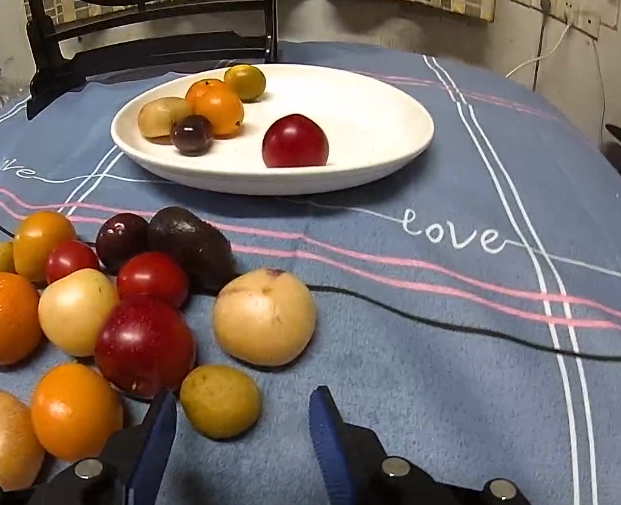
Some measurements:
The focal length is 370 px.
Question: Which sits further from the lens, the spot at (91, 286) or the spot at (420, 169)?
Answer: spot at (420, 169)

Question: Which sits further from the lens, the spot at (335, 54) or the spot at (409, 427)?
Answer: spot at (335, 54)

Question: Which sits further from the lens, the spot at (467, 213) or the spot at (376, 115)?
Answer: spot at (376, 115)

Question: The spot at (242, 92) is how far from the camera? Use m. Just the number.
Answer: 0.340

